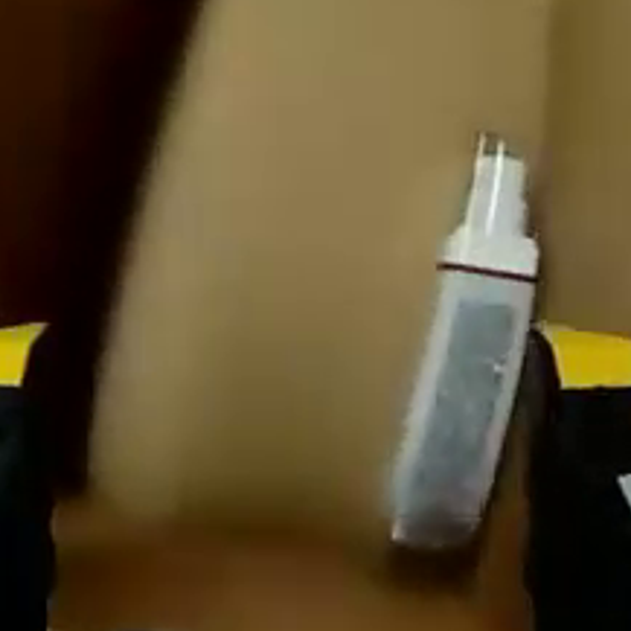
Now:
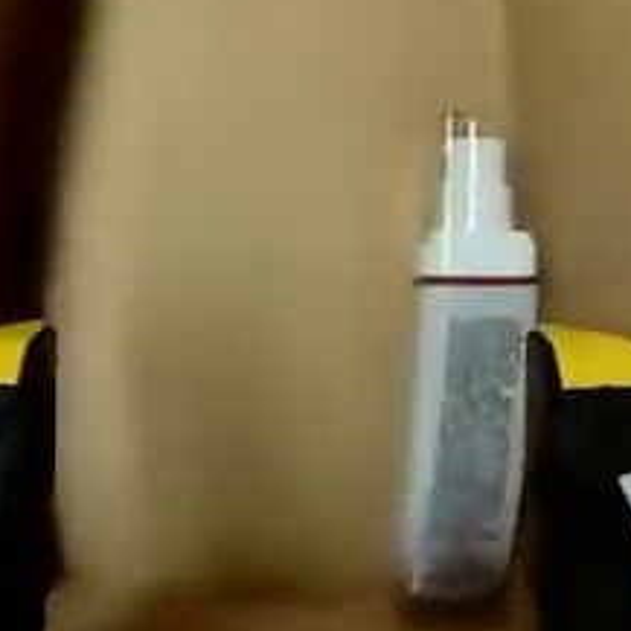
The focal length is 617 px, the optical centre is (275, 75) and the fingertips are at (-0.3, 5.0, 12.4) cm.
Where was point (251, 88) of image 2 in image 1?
[323, 97]
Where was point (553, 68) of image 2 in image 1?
[577, 104]
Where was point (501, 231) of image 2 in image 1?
[513, 235]
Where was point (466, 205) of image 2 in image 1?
[487, 210]
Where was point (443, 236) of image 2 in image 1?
[464, 233]
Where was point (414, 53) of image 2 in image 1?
[463, 82]
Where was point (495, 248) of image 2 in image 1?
[506, 249]
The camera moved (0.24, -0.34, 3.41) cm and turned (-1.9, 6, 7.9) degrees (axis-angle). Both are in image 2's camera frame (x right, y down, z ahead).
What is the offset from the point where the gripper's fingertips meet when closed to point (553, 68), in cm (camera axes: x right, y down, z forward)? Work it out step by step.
Match in image 1: (577, 104)
Lens distortion: too large to triangulate
Depth ≈ 14.0 cm
Right of the camera ≈ 6.8 cm
Down from the camera ≈ -0.2 cm
Offset = (right, down, depth) − fingertips = (6.8, -0.2, 14.0) − (-0.3, 5.0, 12.4) = (7.1, -5.2, 1.6) cm
If I closed now, would that point be between the fingertips? no
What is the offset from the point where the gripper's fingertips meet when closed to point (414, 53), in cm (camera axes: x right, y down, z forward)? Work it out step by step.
Match in image 1: (463, 82)
Lens distortion: too large to triangulate
Depth ≈ 17.1 cm
Right of the camera = (x − centre x) × depth ÷ focal length = (414 − 275) × 17.1 ÷ 617 = 3.9 cm
Down from the camera = (y − centre y) × depth ÷ focal length = (53 − 75) × 17.1 ÷ 617 = -0.6 cm
Offset = (right, down, depth) − fingertips = (3.9, -0.6, 17.1) − (-0.3, 5.0, 12.4) = (4.2, -5.6, 4.7) cm
If I closed now, would that point be between the fingertips? no
